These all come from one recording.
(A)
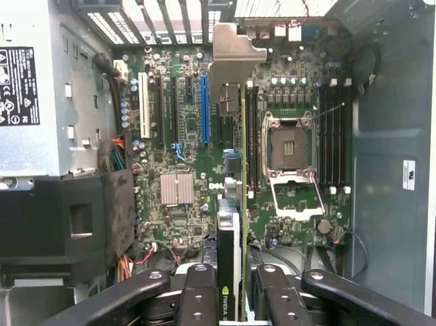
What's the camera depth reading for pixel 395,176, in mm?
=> ~292 millimetres.
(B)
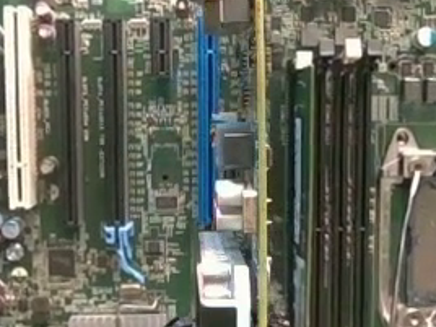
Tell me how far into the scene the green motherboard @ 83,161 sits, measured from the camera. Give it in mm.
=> ~283 millimetres.
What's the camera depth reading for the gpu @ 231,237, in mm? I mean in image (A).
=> ~122 millimetres.
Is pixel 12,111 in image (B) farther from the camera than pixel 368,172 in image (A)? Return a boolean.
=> False
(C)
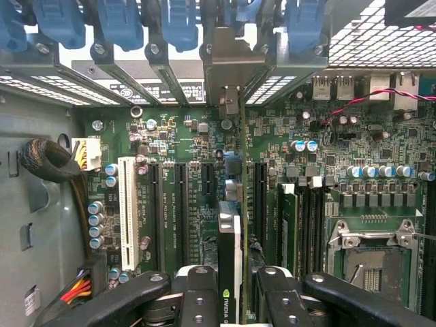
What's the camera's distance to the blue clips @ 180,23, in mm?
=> ~86 millimetres.
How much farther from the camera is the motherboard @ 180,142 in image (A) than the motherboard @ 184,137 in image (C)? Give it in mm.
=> 162 millimetres.
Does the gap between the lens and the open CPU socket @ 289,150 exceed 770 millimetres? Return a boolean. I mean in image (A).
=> False
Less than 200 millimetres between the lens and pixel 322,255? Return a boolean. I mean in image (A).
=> False
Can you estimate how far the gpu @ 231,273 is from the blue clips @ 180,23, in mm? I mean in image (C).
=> ~107 millimetres.
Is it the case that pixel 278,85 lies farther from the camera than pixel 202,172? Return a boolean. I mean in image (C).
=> False
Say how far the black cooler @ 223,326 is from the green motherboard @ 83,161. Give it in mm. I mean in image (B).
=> ~169 millimetres.
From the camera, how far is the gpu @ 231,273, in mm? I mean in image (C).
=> ~127 millimetres.
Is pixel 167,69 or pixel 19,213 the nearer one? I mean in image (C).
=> Pixel 167,69.
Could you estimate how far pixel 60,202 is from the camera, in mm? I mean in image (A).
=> ~225 millimetres.
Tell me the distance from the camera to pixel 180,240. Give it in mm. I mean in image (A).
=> ~380 millimetres.
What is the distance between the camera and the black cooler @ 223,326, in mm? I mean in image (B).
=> ~129 millimetres.
